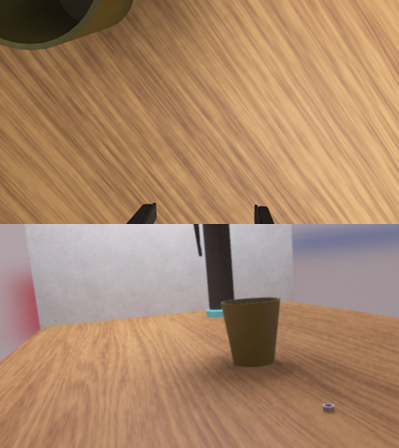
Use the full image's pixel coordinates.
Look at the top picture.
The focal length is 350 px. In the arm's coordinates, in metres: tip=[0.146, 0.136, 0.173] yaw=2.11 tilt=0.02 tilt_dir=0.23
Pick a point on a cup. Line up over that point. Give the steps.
Cup: at (61, 0)
Where the gripper would land: (225, 114)
Offset right in the image ≈ -0.115 m
Offset up in the image ≈ 0.082 m
Image right, in the arm's axes = (cos(yaw), sin(yaw)) = (cos(2.11), sin(2.11)) = (-0.513, 0.858)
Image up, in the arm's axes = (-sin(yaw), cos(yaw)) = (-0.858, -0.513)
Move = offset right * image right + offset up * image up = -0.115 * (-0.513, 0.858) + 0.082 * (-0.858, -0.513) = (-0.011, -0.141) m
Target = tip + move = (0.146, 0.136) + (-0.011, -0.141) = (0.135, -0.005) m
Distance to move = sqrt((-0.011)^2 + (-0.141)^2) = 0.141 m
Already lined up (within 0.02 m)? 0.141 >= 0.02, so no
